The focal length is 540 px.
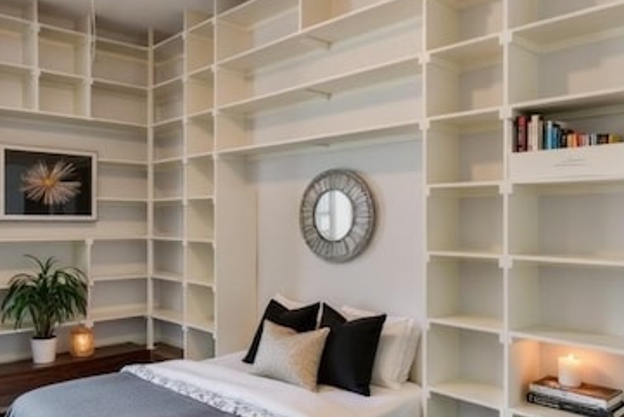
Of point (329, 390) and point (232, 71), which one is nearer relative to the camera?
point (329, 390)

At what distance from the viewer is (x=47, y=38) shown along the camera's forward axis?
12.9 feet

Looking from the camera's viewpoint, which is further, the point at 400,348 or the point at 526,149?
the point at 400,348

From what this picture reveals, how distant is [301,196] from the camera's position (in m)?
3.67

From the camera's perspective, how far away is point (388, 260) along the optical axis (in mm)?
3222

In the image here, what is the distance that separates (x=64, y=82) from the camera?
4017 millimetres

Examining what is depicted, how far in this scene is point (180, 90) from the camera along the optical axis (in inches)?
171

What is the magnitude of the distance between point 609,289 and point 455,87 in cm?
117

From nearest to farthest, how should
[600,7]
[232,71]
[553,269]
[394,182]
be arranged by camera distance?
[600,7], [553,269], [394,182], [232,71]

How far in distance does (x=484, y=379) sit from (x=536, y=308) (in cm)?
47

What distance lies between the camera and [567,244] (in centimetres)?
263

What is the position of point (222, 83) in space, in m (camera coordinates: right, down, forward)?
(-0.64, -0.88, 3.78)

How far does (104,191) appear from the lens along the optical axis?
4.29 m

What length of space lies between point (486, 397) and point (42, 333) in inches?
114

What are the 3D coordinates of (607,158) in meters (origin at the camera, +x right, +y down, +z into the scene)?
(1.08, -0.19, 2.21)

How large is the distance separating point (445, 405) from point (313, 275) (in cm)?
114

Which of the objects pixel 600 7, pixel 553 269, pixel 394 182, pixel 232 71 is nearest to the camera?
pixel 600 7

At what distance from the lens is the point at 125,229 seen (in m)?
4.38

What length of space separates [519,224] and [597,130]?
0.51 m

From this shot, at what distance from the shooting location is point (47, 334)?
12.1 ft

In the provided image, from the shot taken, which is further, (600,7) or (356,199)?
(356,199)

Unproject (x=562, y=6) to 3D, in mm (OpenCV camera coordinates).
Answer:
(1109, -913, 2652)

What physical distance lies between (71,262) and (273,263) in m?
1.63
